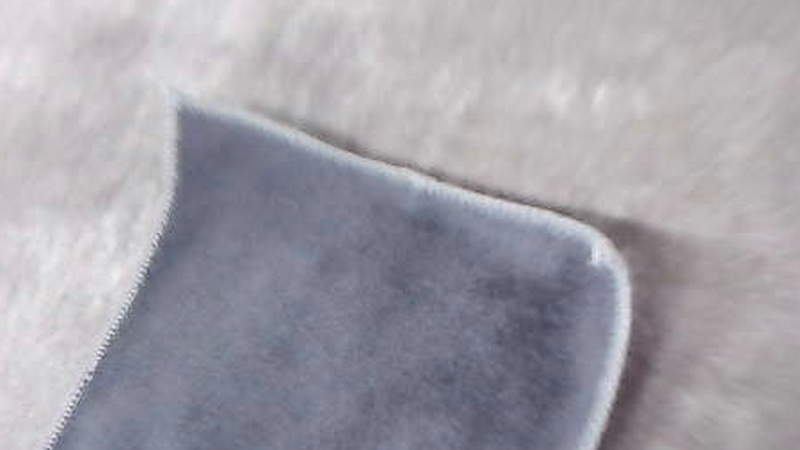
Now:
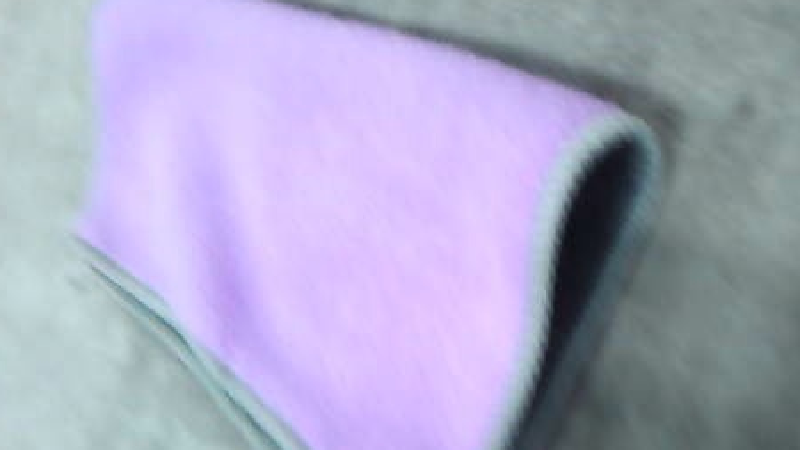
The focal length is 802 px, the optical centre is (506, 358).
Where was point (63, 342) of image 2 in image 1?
out of view
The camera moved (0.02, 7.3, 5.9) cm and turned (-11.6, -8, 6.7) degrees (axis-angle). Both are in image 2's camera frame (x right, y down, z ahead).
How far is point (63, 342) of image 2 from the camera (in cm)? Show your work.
In image 1: out of view, so can't triangulate
Depth by eye: about 35.6 cm
